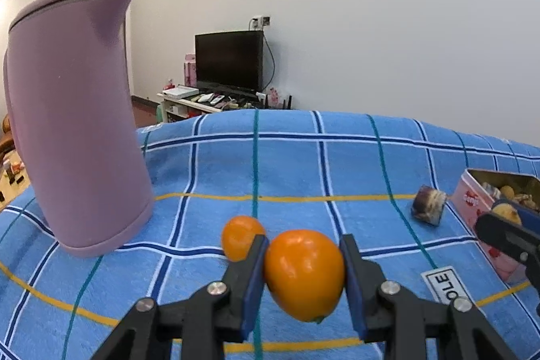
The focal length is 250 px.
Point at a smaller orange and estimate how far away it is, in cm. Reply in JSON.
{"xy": [241, 237], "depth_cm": 17.3}
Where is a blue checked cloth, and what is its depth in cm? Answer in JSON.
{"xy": [294, 163], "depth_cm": 28.2}
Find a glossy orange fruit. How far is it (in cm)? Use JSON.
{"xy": [303, 275], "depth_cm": 8.8}
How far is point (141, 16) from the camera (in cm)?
234.7
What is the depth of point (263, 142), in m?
0.285
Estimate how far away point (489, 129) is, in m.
1.002
